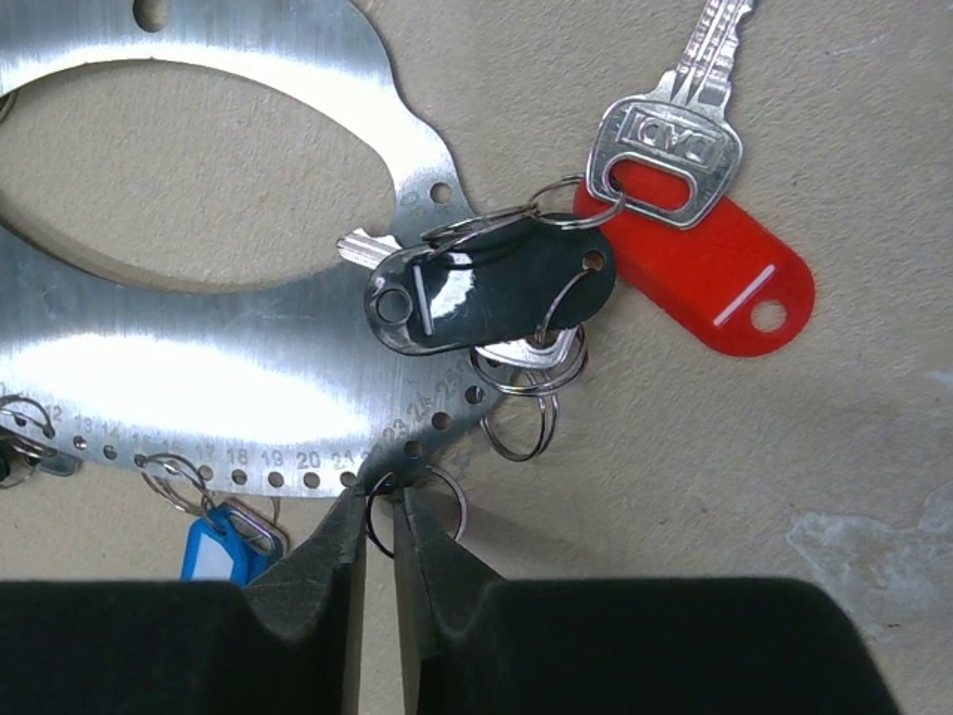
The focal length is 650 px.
Would a gripper entering from the left border of the photo reach the red-tagged key at (x=721, y=268) sooner than one entering from the right border?
no
If the dark-tagged key at (x=466, y=298) and the red-tagged key at (x=721, y=268) were packed into a tray keeping their left-to-right order from the photo, which end would the dark-tagged key at (x=466, y=298) go in, left or right?
left
